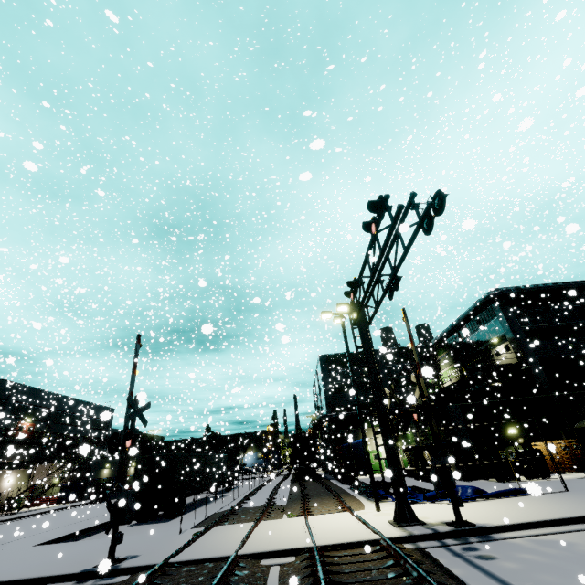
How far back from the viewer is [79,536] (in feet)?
57.5

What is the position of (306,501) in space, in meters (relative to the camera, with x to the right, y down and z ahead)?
(0.87, 12.85, 18.00)

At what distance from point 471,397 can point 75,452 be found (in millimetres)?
61033

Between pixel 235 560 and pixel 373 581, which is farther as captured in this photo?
pixel 235 560

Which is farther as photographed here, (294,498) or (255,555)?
(294,498)

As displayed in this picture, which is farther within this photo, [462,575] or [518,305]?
[518,305]

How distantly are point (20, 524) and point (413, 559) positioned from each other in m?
33.1

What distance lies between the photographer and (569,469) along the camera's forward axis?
19.4 m

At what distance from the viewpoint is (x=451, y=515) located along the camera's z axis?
11.0 meters

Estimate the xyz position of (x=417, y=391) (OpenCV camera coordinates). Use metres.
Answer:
(5.16, 4.10, 12.09)

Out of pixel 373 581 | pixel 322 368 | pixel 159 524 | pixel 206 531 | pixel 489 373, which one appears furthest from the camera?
pixel 322 368

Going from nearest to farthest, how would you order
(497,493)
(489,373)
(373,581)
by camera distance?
(373,581) → (497,493) → (489,373)

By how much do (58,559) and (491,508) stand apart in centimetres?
1619

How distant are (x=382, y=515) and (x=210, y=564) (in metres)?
7.09

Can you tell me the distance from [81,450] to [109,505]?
667 centimetres

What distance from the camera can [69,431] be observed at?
49.0 meters

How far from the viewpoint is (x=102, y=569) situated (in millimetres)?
3105

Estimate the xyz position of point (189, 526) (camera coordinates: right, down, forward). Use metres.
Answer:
(-5.25, 11.96, 14.92)

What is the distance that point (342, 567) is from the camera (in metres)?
7.57

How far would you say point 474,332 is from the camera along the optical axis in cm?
3189

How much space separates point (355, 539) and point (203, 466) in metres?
21.6

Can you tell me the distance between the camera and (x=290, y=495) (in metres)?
22.5

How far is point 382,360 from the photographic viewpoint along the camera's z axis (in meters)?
41.4
